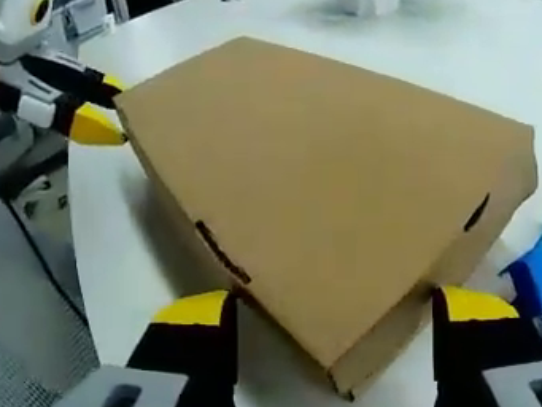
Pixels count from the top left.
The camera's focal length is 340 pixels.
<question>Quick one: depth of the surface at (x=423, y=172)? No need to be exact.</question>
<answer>13 cm</answer>
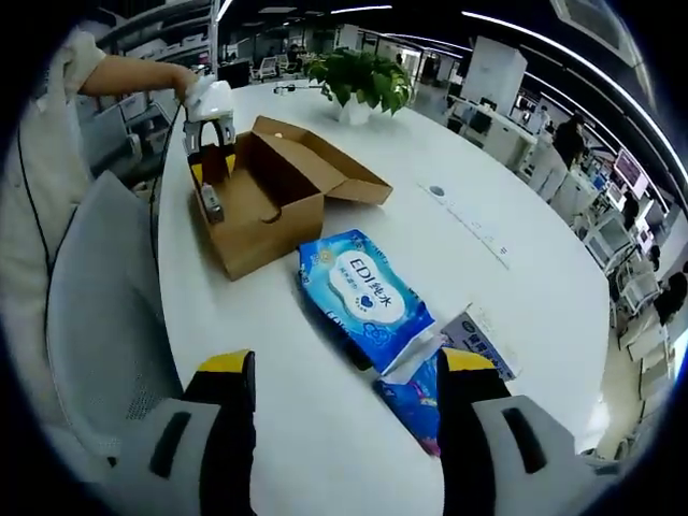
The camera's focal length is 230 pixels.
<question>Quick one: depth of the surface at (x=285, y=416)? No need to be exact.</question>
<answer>19 cm</answer>
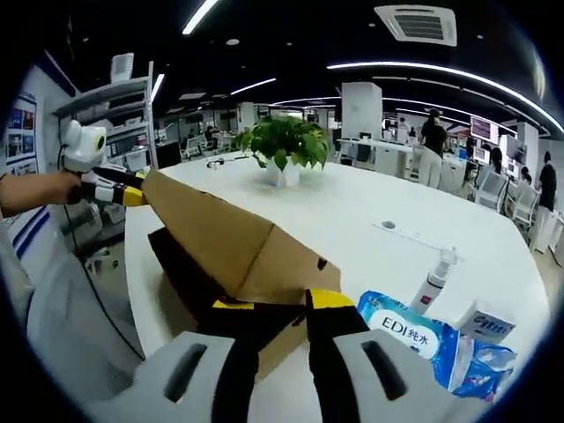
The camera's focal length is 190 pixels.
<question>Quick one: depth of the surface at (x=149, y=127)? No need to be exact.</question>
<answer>152 cm</answer>
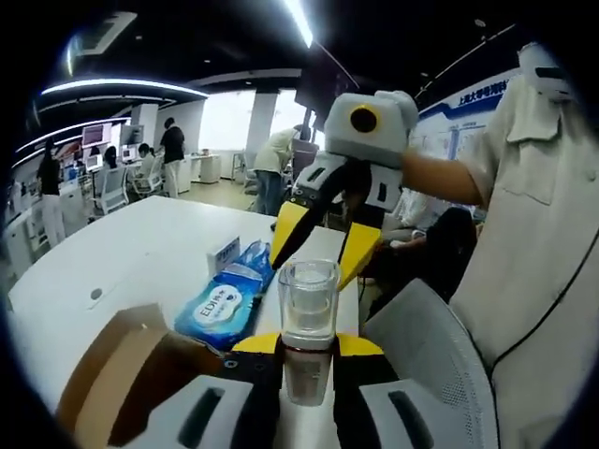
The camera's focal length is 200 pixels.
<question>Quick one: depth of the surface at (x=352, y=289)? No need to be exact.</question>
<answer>48 cm</answer>
